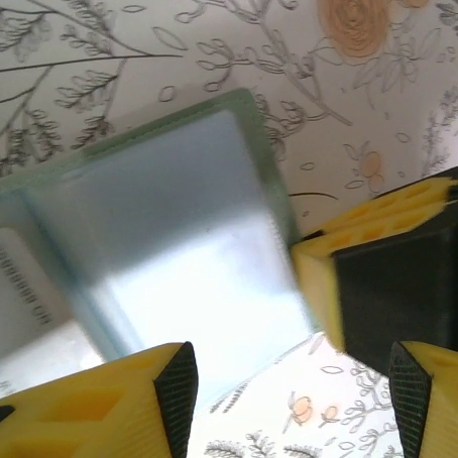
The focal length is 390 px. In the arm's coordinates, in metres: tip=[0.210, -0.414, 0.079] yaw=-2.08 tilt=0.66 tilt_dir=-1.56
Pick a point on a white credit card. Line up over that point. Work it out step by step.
White credit card: at (23, 341)
Where the gripper would land: (204, 296)
Gap right in the image ~ -0.054 m
Gap up in the image ~ -0.004 m
Image right, in the arm's axes = (cos(yaw), sin(yaw)) = (cos(-2.08), sin(-2.08)) = (-0.487, -0.873)
Image up, in the arm's axes = (-sin(yaw), cos(yaw)) = (0.873, -0.487)
Move = gap right * image right + gap up * image up = -0.054 * (-0.487, -0.873) + (-0.004) * (0.873, -0.487) = (0.023, 0.049) m
Goal = tip + move = (0.210, -0.414) + (0.023, 0.049) = (0.233, -0.365) m
Distance to move = sqrt(0.023**2 + 0.049**2) = 0.054 m
Lined up already (within 0.02 m)? 0.054 >= 0.02, so no
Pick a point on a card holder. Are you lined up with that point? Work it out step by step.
Card holder: at (162, 230)
Where the gripper would land: (204, 296)
Gap right in the image ~ -0.014 m
Gap up in the image ~ 0.025 m
Image right, in the arm's axes = (cos(yaw), sin(yaw)) = (cos(-2.08), sin(-2.08)) = (-0.487, -0.873)
Image up, in the arm's axes = (-sin(yaw), cos(yaw)) = (0.873, -0.487)
Move = gap right * image right + gap up * image up = -0.014 * (-0.487, -0.873) + 0.025 * (0.873, -0.487) = (0.029, 0.000) m
Goal = tip + move = (0.210, -0.414) + (0.029, 0.000) = (0.239, -0.414) m
Distance to move = sqrt(0.029**2 + 0.000**2) = 0.029 m
Lined up (within 0.02 m)? 0.029 >= 0.02, so no
